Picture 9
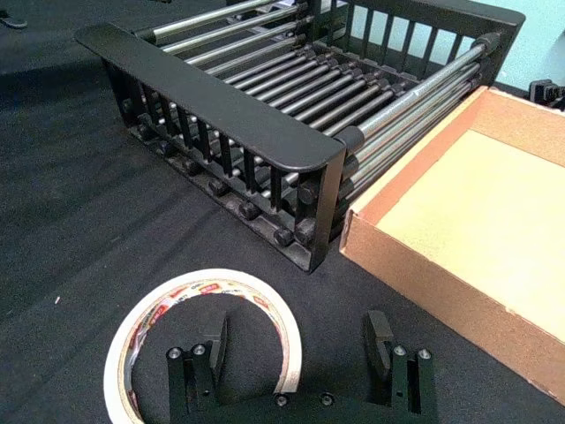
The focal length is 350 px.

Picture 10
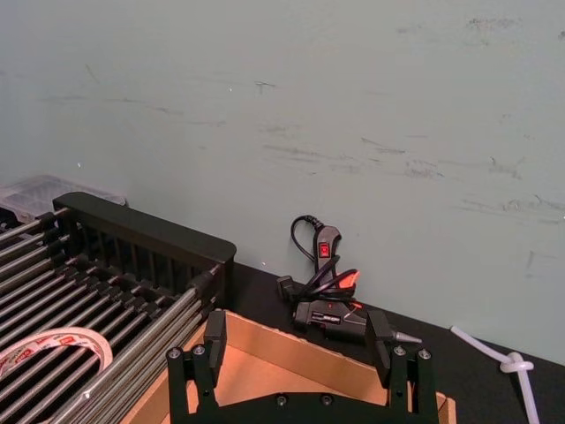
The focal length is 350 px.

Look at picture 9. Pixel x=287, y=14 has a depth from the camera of 35.6 cm.
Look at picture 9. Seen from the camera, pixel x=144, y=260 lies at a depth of 21.2 cm.
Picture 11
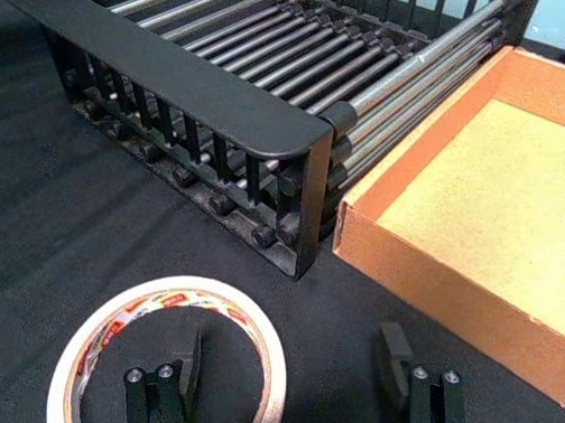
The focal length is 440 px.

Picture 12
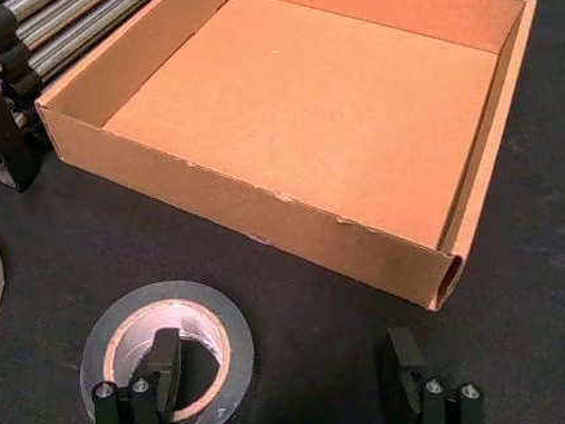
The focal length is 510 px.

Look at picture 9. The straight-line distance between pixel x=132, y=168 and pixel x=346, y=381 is 21.8 cm.
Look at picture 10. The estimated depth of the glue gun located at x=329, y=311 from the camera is 33.5 cm.
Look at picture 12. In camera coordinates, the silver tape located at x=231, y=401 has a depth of 17.1 cm.
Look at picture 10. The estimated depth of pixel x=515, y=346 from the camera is 34.6 cm.
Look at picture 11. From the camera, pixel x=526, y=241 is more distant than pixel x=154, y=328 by 3.5 cm.
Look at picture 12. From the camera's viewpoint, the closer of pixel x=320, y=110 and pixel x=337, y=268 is pixel x=337, y=268.
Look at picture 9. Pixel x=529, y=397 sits 16.2 cm from the camera.
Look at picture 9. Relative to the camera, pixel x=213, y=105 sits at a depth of 17.1 cm.
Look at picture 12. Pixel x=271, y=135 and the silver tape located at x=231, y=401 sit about 14.6 cm from each other.
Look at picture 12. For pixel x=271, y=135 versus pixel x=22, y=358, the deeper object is pixel x=271, y=135.
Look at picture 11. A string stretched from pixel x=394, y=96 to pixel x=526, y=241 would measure 10.4 cm.
